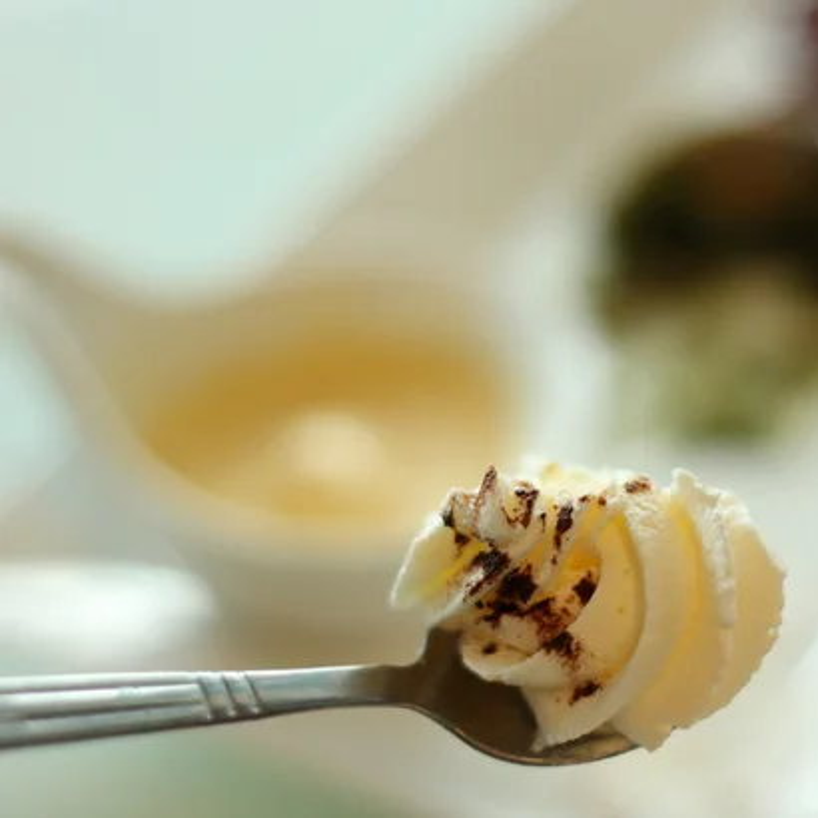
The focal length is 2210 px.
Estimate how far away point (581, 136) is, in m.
0.46
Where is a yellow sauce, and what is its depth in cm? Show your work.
Position in the image: (336, 429)
Endpoints: (148, 437), (507, 417)
Span in pixels = sqrt((507 - 148)^2 + (437 - 417)^2) = 360 px
Real span: about 5.6 cm
Distance from the camera = focal length * real span / span in pixels = 2210 * 5.6 / 360 = 34.4 cm
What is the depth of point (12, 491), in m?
0.34
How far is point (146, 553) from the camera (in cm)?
32.8
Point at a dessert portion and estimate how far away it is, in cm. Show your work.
Position in the image: (599, 595)
Endpoints: (408, 559), (775, 631)
Span in pixels = sqrt((775 - 408)^2 + (631 - 559)^2) = 374 px
Real span: about 3.9 cm
Distance from the camera = focal length * real span / span in pixels = 2210 * 3.9 / 374 = 23.0 cm
